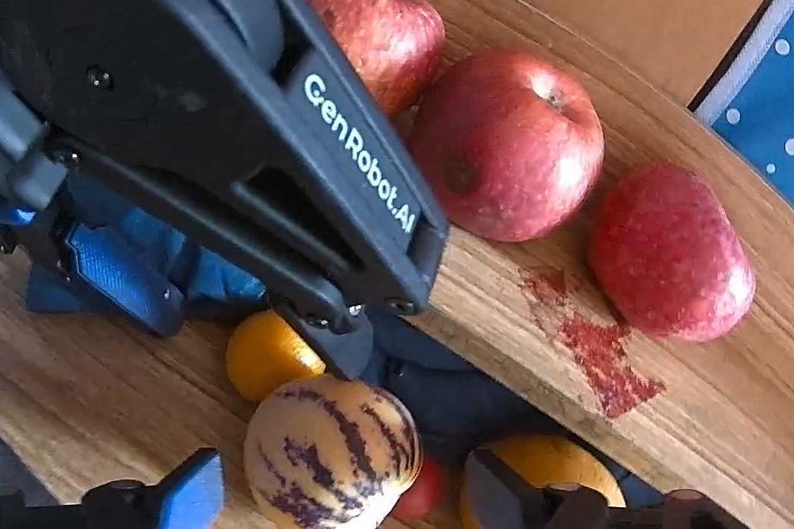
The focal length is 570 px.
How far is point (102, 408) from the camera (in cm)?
17.9
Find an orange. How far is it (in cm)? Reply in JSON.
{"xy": [266, 355], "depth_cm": 18.7}
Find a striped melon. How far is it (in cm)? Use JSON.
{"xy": [329, 450], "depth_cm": 14.6}
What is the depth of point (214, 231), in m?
0.099
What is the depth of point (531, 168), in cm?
16.2
